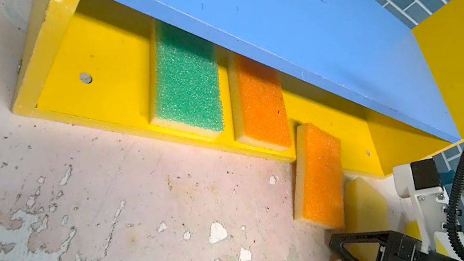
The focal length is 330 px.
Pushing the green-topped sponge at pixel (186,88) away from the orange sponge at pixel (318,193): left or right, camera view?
Left.
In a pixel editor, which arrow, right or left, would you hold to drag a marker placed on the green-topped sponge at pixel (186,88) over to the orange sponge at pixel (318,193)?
Right.
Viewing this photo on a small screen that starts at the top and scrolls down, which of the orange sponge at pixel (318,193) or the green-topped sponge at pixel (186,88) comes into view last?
The orange sponge.
